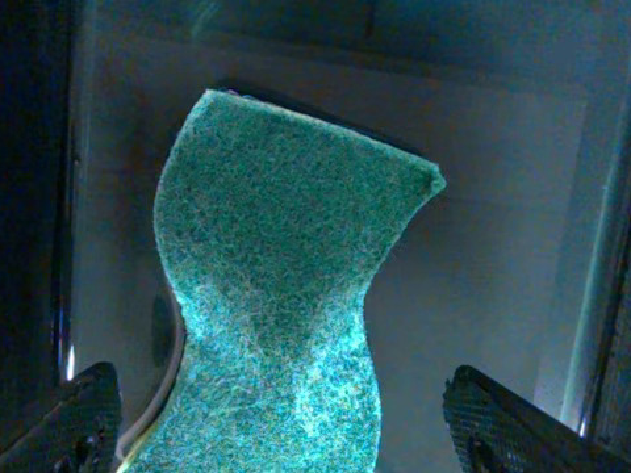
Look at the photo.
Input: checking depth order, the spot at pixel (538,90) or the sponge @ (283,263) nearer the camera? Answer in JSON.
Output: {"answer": "sponge @ (283,263)"}
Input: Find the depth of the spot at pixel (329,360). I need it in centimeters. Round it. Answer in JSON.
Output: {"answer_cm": 12}
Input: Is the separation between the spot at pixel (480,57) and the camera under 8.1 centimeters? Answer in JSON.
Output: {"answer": false}
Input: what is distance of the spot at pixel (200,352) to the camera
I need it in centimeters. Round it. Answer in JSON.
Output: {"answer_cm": 11}
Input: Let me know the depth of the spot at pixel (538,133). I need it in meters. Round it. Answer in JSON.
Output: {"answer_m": 0.14}
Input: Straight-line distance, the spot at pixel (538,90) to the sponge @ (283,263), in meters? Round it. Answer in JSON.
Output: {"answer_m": 0.10}
